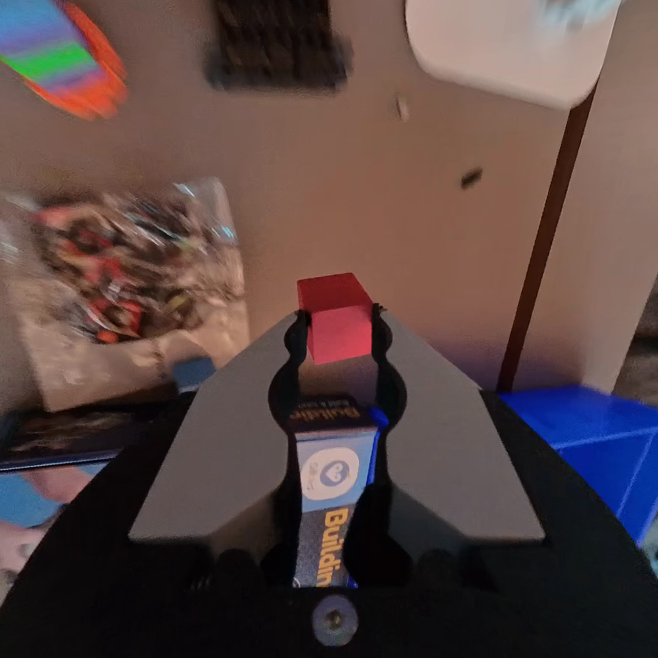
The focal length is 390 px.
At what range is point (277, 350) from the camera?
4.27 inches

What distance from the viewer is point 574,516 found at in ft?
0.208

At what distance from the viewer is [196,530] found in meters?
0.062

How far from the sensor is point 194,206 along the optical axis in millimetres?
230

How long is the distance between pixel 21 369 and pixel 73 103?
0.505 ft

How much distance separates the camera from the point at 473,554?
0.196 feet

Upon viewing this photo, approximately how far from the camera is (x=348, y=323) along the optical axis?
0.146 m

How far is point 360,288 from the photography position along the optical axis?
0.498 ft

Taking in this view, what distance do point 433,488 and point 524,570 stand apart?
0.018 m

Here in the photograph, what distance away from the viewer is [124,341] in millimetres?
248

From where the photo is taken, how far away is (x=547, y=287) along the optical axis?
359 millimetres

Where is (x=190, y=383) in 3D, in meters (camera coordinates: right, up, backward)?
(-0.088, -0.036, -0.249)

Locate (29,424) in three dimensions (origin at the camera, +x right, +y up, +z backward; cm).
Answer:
(-17.6, -5.7, -23.0)

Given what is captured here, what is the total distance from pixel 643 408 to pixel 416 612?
41.5 centimetres

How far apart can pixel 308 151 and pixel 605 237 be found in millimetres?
293

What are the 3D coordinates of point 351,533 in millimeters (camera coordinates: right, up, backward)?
(17, -159, -293)
